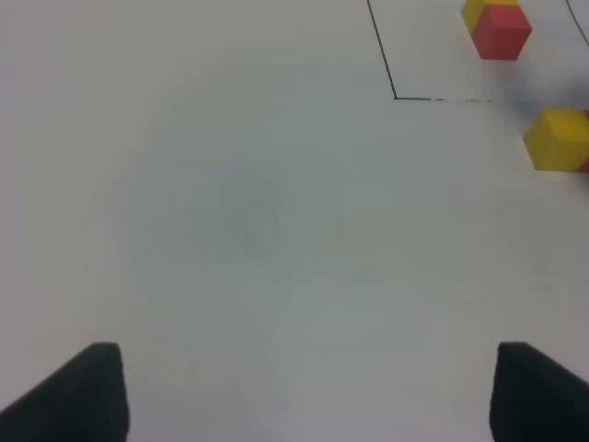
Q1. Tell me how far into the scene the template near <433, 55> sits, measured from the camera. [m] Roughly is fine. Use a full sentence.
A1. Along the camera's viewing axis, the template near <433, 55> is 0.59 metres out.

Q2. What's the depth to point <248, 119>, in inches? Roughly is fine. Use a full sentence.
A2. Point <248, 119> appears at a camera distance of 20 inches.

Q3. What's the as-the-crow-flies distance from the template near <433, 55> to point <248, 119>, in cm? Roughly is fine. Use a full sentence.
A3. As the crow flies, the template near <433, 55> to point <248, 119> is 22 centimetres.

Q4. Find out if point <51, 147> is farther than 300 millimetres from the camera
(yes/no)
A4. yes

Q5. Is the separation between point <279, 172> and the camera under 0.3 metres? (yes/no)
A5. no

